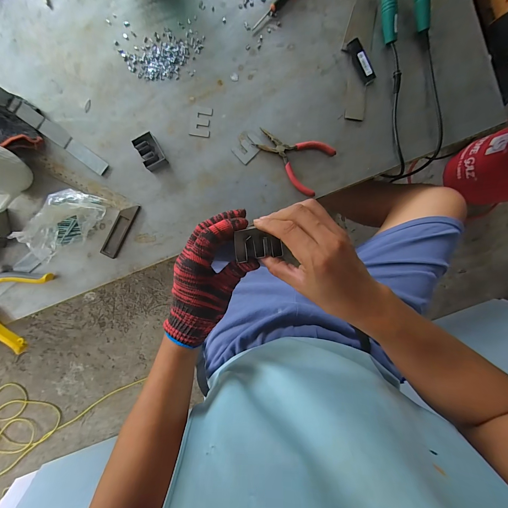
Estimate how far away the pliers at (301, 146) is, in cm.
49.1
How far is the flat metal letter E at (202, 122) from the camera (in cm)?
48.2
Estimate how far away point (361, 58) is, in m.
0.478
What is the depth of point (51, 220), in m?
0.416
